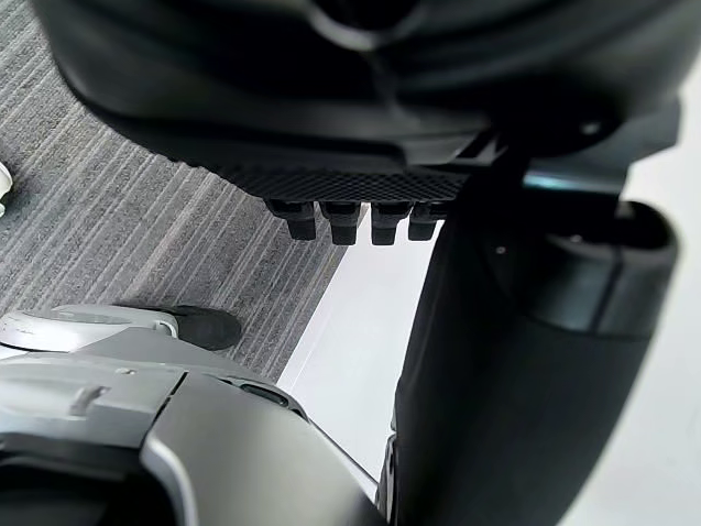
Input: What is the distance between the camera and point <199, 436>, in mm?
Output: 81 mm.
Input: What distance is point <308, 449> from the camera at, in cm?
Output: 9.7 cm.
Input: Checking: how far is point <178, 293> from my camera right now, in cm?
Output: 57.7 cm.
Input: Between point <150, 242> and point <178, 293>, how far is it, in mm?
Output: 95 mm.
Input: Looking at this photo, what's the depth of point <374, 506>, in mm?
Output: 82 mm.
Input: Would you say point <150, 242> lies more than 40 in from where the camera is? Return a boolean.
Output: False
